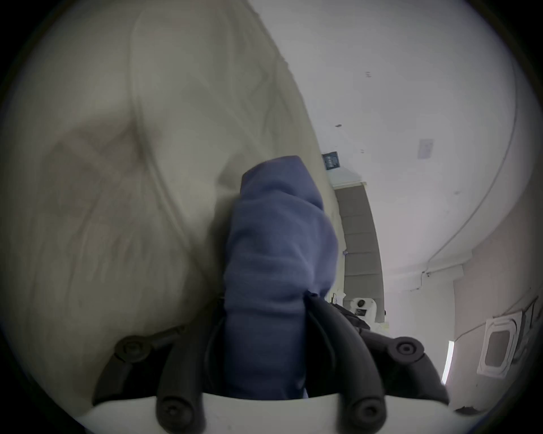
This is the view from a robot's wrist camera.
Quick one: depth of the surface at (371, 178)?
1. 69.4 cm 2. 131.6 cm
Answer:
2
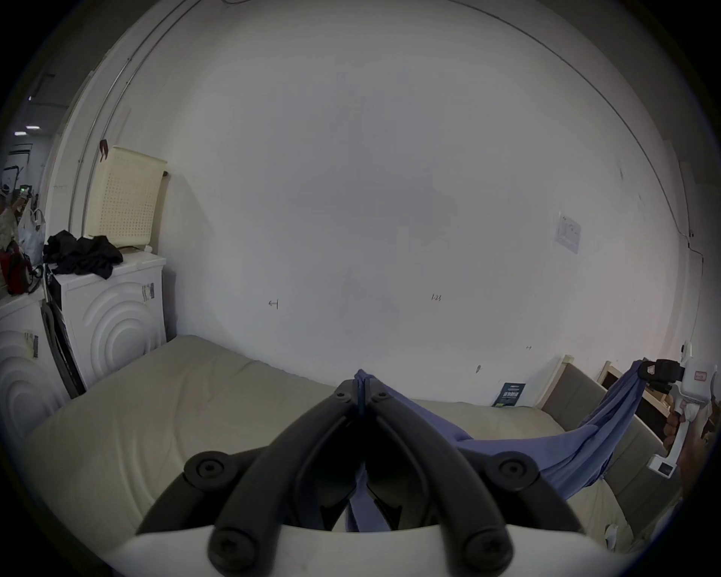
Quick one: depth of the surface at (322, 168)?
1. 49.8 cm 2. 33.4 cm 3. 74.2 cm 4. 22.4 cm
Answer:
3
